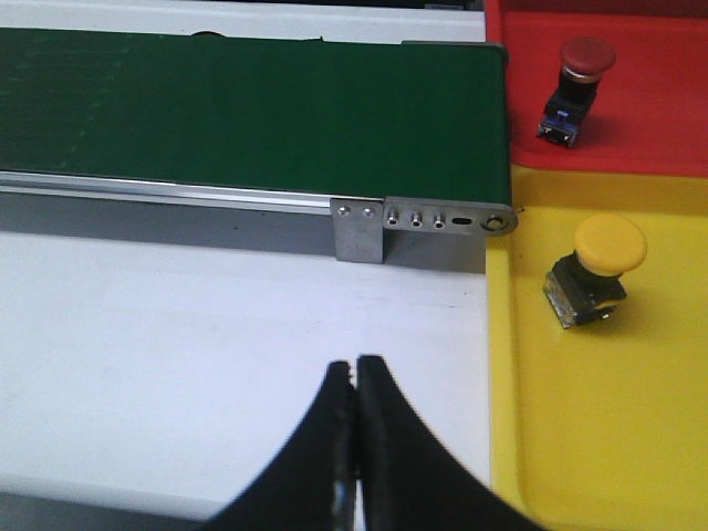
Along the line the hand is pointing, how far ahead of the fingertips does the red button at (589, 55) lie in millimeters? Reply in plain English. The fingertips would draw level with the red button at (589, 55) after a forward move of 312 millimetres.
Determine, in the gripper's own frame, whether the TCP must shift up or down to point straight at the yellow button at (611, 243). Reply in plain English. For pointing at the yellow button at (611, 243), the required vertical shift in the tool frame is down.
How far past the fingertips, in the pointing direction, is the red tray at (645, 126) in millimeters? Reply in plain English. Along the tool axis, the red tray at (645, 126) sits beyond the tool tip by 361 millimetres.
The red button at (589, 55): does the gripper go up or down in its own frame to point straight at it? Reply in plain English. In the gripper's own frame, the vertical direction toward the red button at (589, 55) is up.
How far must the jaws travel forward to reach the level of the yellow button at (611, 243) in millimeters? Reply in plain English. Moving straight along its axis, the tool tip reaches the level of the yellow button at (611, 243) after 184 millimetres.
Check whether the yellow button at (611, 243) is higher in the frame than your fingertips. Yes.
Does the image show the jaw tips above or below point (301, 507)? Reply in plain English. The jaw tips appear above point (301, 507) in the image.
